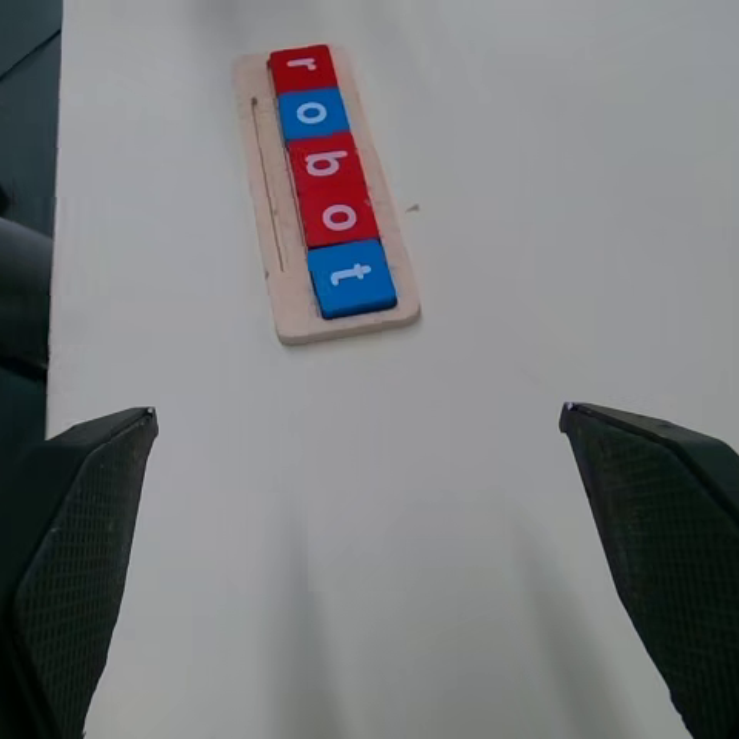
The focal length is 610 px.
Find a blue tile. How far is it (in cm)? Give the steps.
Location: (350, 273)
Endpoints: (314, 286), (388, 272)
Span in pixels = sqrt((388 - 314)^2 + (286 - 272)^2) = 75 px
Real span ≈ 3.0 cm
Distance from the camera = focal length * real span / span in pixels = 610 * 3.0 / 75 = 24.4 cm
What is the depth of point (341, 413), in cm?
22.3
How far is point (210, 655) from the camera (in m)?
0.19
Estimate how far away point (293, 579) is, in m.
0.20
